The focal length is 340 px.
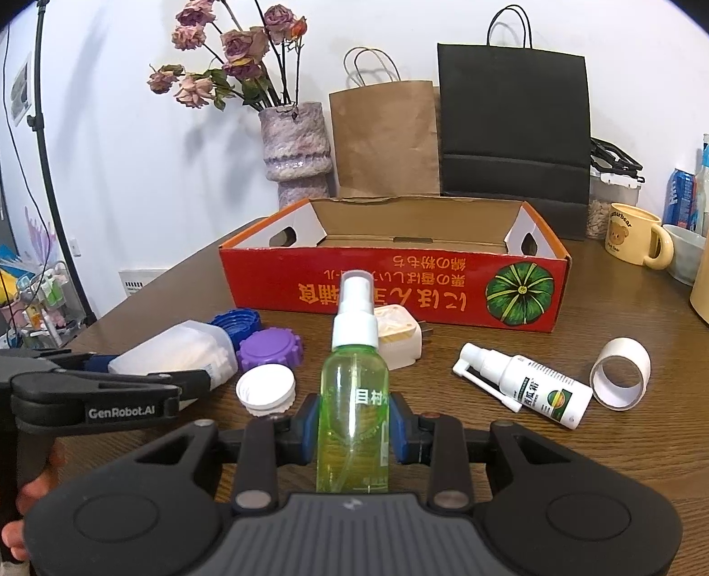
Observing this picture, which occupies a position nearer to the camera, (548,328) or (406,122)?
(548,328)

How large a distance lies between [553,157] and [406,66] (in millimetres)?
329

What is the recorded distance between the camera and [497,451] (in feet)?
0.243

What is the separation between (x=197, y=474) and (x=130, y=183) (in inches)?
46.40

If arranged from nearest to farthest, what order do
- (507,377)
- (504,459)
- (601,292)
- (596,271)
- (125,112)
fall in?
(504,459), (507,377), (601,292), (596,271), (125,112)

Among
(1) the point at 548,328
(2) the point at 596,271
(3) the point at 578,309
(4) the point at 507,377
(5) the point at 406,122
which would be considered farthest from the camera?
(5) the point at 406,122

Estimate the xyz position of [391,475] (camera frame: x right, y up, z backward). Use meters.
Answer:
(0.021, -0.103, -0.164)

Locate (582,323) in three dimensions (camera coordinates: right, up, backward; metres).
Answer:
(0.223, -0.029, -0.274)

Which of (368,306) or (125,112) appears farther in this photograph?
(125,112)

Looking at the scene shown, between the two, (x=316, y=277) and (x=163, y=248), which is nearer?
(x=316, y=277)

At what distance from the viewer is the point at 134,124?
2.620ft

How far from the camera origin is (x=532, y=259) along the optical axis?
0.240 metres

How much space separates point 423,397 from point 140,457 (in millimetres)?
189

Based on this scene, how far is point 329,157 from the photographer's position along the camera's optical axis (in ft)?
2.102

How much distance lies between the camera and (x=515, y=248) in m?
0.398

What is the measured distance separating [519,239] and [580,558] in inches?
16.37

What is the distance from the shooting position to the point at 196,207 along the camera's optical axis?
0.866 meters

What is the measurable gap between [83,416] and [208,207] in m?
0.854

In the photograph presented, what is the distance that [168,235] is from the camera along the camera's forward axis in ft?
3.119

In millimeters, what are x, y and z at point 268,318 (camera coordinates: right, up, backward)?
(-87, -30, -334)

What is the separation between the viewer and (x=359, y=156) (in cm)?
61.4

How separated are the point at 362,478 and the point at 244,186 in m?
0.807

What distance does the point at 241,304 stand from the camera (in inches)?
14.01
